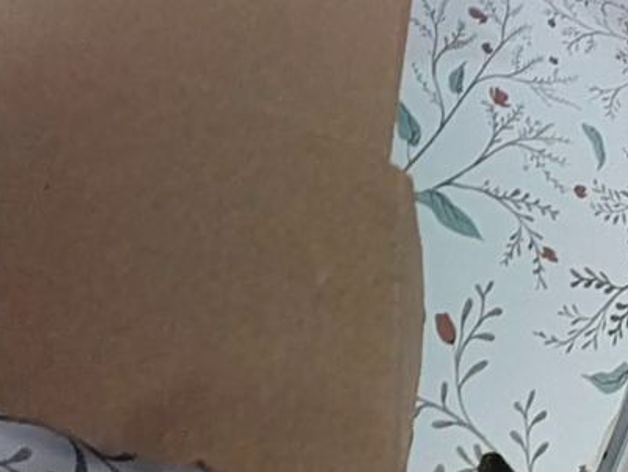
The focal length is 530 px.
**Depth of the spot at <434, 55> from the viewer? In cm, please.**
22.7 centimetres

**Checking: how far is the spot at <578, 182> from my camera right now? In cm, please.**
22.1 centimetres

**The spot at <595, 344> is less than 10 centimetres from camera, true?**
no

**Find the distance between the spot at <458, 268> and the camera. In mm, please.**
182 millimetres

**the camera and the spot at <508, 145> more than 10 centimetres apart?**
yes

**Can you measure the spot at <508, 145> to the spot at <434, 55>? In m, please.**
0.053 metres

